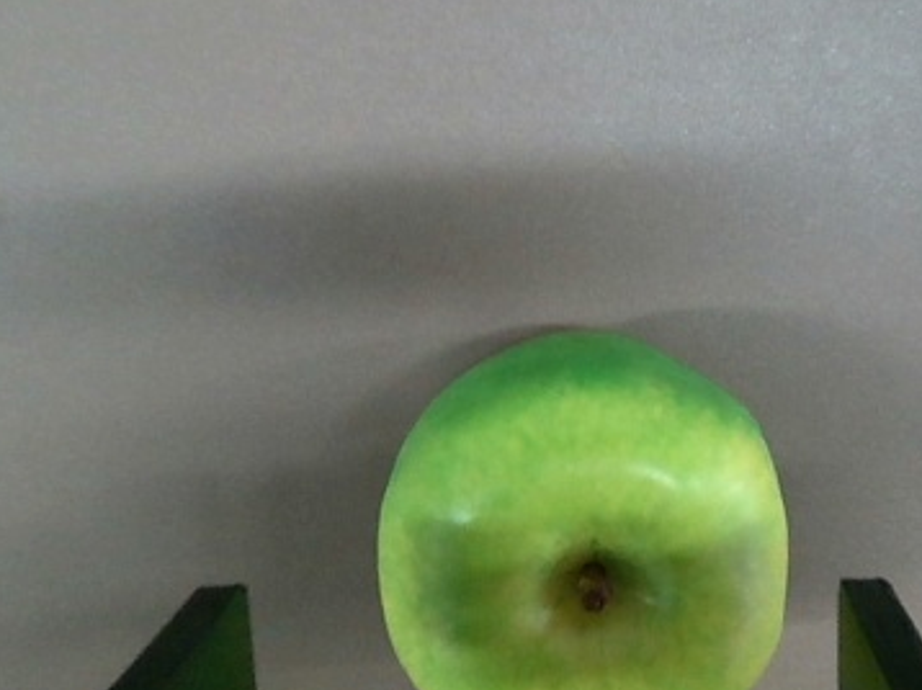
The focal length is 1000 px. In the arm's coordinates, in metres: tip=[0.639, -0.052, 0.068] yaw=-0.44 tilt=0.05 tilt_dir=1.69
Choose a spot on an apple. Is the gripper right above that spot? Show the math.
Apple: at (583, 505)
Going straight down, the gripper lands at: (549, 578)
Offset right in the picture ≈ 0.006 m
Offset up in the picture ≈ 0.014 m
Picture right, in the arm's axes = (cos(yaw), sin(yaw)) = (cos(-0.44), sin(-0.44)) = (0.905, -0.426)
Picture up, in the arm's axes = (-sin(yaw), cos(yaw)) = (0.426, 0.905)
Move = offset right × picture right + offset up × picture up = 0.006 × (0.905, -0.426) + 0.014 × (0.426, 0.905) = (0.011, 0.010) m
Target = tip + move = (0.639, -0.052) + (0.011, 0.010) = (0.650, -0.042) m
Distance to move = √(0.011² + 0.010²) = 0.015 m
Lined up (within 0.02 m)? 0.015 < 0.02, so yes
